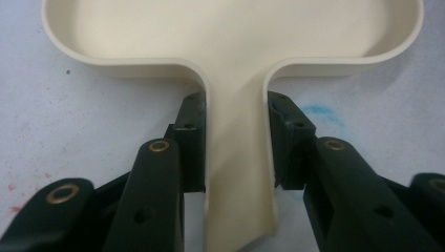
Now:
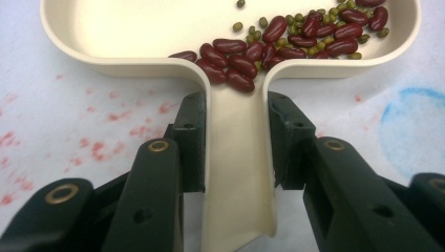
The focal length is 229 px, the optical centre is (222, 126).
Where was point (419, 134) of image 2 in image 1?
hidden
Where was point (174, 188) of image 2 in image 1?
on the gripper
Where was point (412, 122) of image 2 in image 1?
hidden
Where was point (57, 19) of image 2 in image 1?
moved
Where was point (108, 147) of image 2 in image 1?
hidden
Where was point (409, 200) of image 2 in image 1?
on the gripper
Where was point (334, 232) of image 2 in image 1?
on the gripper
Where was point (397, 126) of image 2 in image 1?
hidden
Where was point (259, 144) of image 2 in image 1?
moved
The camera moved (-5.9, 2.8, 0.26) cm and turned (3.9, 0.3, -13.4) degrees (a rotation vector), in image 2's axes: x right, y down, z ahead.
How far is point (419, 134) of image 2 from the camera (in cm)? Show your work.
Same point in image 1: hidden, so can't triangulate
Depth by eye: about 11.3 cm
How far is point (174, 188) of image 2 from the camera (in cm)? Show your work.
Same point in image 1: it moves with the camera, so can't triangulate
Depth by eye: about 5.5 cm
